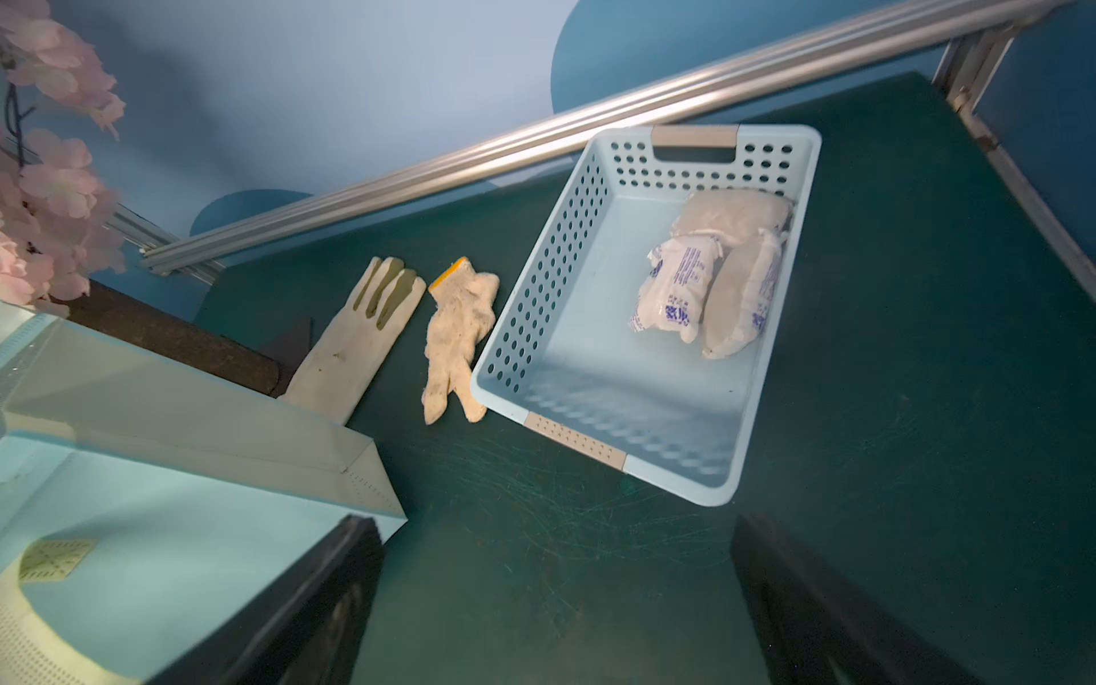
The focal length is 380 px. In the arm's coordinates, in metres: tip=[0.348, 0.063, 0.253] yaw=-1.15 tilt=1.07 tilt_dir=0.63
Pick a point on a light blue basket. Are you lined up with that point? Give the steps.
Light blue basket: pixel (534, 284)
Going straight down, the gripper lands at: (664, 573)
Gap right in the image ≈ -0.086 m
Gap up in the image ≈ 0.227 m
Image right, in the arm's axes = (cos(yaw), sin(yaw)) = (cos(-1.15), sin(-1.15)) = (0.408, -0.913)
Image up, in the arm's axes = (-sin(yaw), cos(yaw)) = (0.913, 0.408)
Move = gap right × image right + gap up × image up = -0.086 × (0.408, -0.913) + 0.227 × (0.913, 0.408) = (0.172, 0.171) m
Target = tip + move = (0.348, 0.063) + (0.172, 0.171) = (0.520, 0.234) m
Length of the move = √(0.172² + 0.171²) = 0.243 m
Lined up (within 0.02 m)? 0.243 ≥ 0.02, so no
